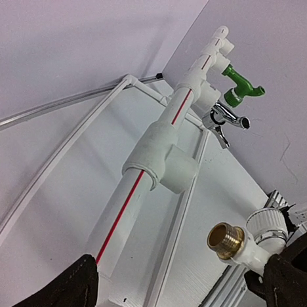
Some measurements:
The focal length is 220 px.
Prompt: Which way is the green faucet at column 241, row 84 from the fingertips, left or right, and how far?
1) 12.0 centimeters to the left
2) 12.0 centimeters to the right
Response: 2

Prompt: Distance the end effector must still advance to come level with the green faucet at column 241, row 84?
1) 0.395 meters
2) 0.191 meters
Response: 1

